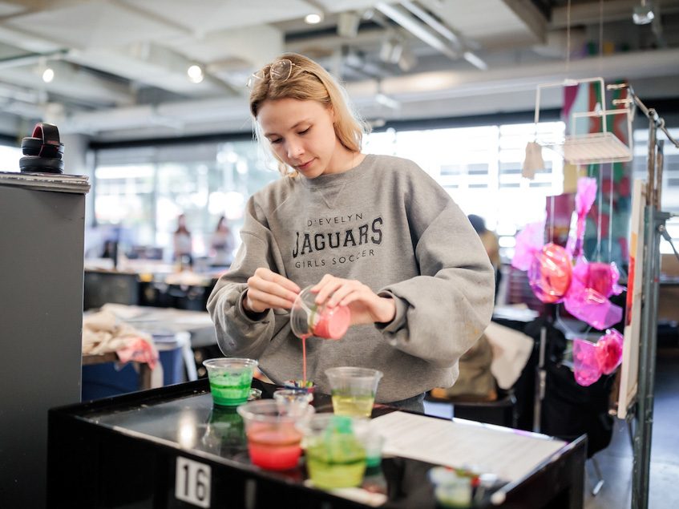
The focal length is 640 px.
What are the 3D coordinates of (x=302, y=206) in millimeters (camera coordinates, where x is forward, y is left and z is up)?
(1487, 86, 113)

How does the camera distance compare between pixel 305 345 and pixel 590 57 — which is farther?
pixel 590 57

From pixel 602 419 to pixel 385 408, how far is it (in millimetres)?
2629

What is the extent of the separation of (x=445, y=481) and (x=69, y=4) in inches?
187

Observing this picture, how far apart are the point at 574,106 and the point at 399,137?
247 cm

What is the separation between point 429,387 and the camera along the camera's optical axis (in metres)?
1.32

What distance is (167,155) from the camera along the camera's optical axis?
10.9 meters

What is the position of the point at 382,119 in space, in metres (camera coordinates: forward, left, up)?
(8.37, -0.57, 1.78)

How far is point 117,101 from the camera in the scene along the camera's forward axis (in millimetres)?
10049

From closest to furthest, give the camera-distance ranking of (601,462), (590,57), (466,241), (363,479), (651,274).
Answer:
1. (363,479)
2. (466,241)
3. (651,274)
4. (601,462)
5. (590,57)

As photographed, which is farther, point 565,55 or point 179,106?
point 179,106

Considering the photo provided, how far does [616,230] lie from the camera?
21.7 feet

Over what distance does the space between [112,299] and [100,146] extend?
646 cm

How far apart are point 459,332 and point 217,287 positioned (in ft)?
1.88

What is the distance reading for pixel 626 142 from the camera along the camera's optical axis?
624cm

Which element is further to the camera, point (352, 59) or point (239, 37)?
point (352, 59)

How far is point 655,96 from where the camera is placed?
6.74 m

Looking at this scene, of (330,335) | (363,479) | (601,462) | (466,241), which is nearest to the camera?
(363,479)

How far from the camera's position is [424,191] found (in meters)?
1.37

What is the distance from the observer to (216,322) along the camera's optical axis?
1.40 metres

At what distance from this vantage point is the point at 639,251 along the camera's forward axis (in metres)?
2.25

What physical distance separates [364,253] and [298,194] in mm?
245

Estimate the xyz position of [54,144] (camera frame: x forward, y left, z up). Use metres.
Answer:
(1.45, 0.65, 0.25)
